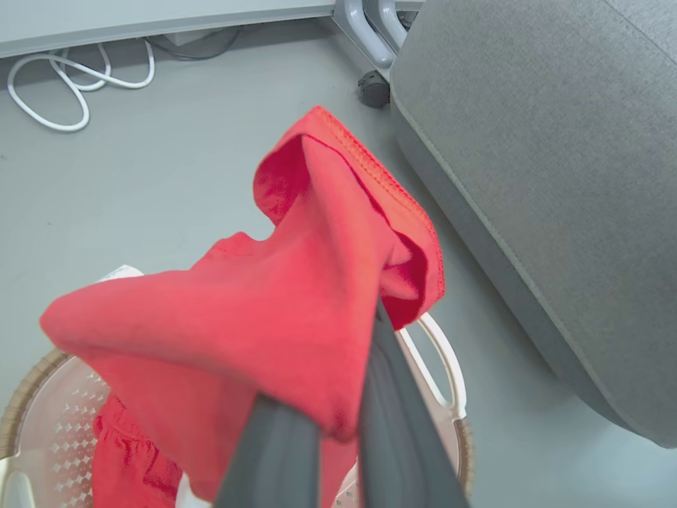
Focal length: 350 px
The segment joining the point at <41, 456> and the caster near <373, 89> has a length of 63.7 cm.
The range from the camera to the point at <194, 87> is 55.2 cm.
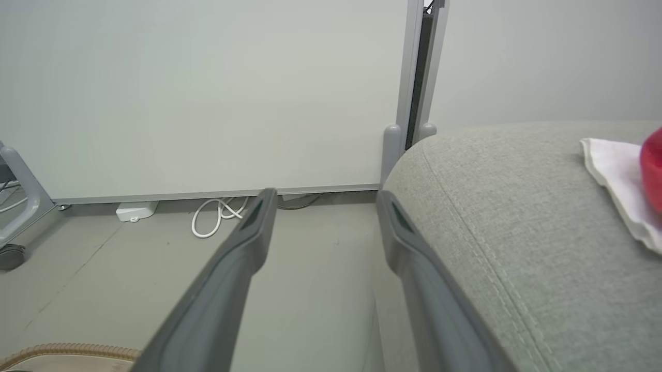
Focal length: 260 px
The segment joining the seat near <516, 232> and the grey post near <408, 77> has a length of 45.9 cm.
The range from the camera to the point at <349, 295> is 50.5 cm.
